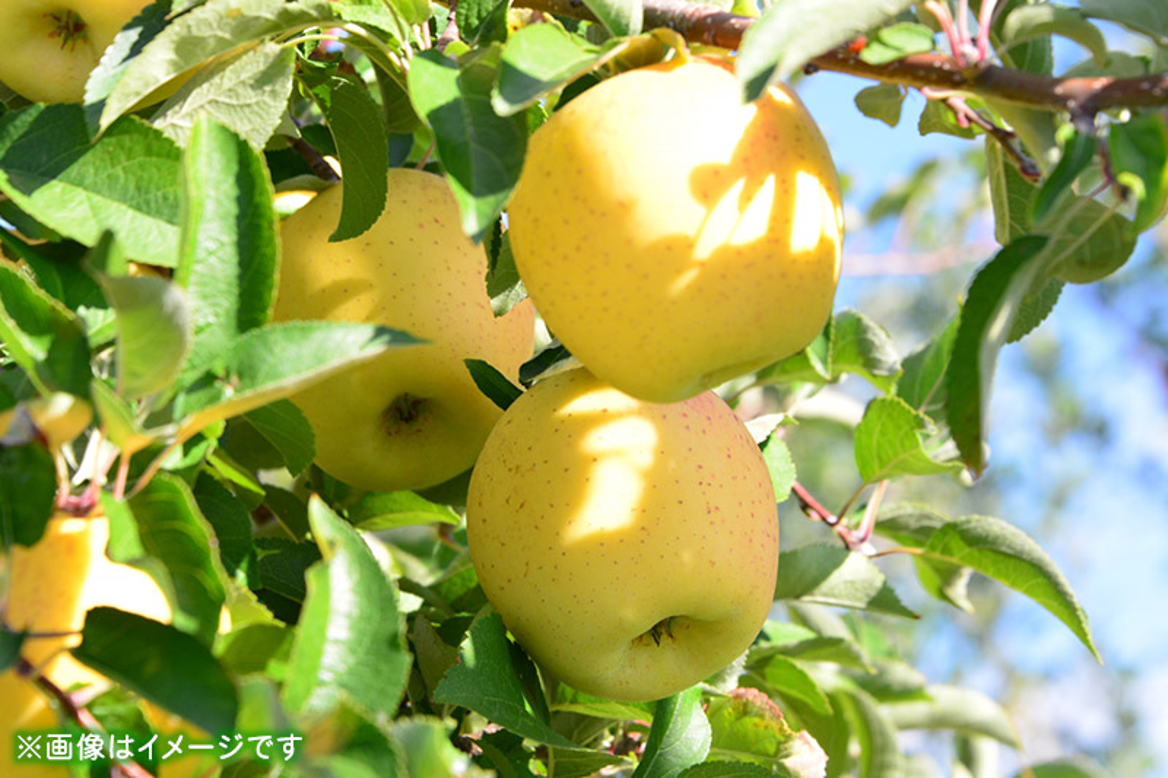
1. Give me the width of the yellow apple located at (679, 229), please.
0.089 metres
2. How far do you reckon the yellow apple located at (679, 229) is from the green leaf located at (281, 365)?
0.108 metres
